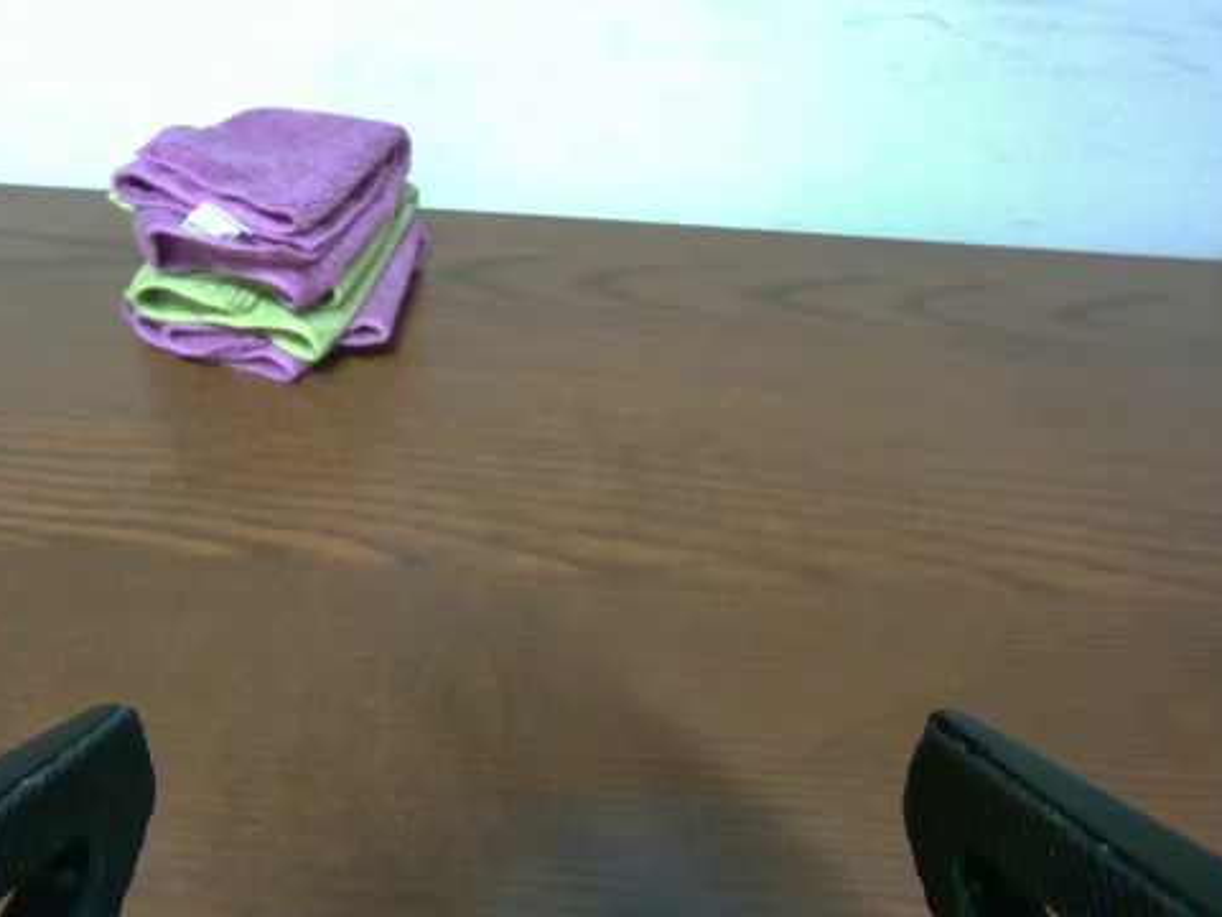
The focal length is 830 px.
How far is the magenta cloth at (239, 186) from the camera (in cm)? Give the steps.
True size ≈ 11.7 cm
Edge pixels: (135, 158), (380, 226)
Size in the image = √((380 − 135)² + (226 − 158)²) = 254 px
Distance = focal length × true size / size in the image = 830 × 11.7 / 254 = 38.2 cm
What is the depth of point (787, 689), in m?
0.290
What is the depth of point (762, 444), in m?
0.401
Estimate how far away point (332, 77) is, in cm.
55.6
